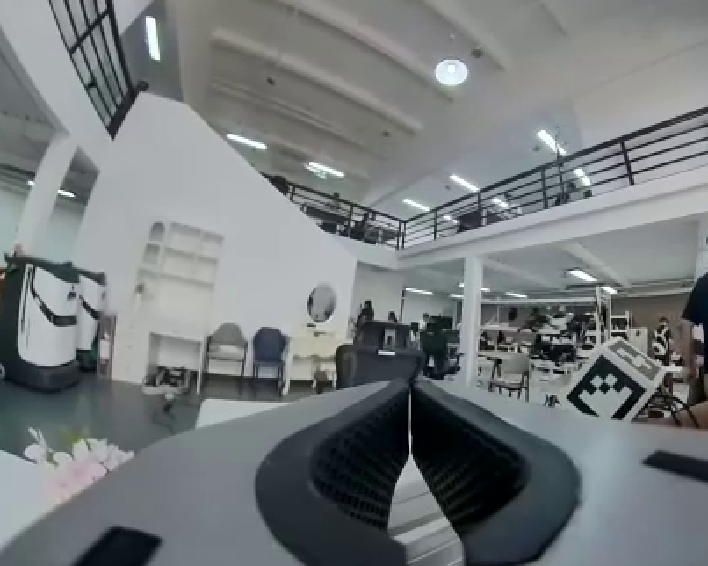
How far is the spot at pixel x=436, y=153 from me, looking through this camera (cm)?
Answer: That's 478.2 centimetres.
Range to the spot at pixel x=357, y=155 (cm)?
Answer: Somewhere near 629.1 centimetres.
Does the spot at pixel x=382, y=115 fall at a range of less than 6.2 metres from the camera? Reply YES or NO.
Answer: YES
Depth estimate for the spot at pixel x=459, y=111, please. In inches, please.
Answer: Maybe 161.6 inches.
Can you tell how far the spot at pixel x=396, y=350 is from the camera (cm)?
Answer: 142.2 centimetres, roughly.
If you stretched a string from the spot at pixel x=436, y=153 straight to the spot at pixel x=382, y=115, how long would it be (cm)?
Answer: I'd say 140.1 centimetres.
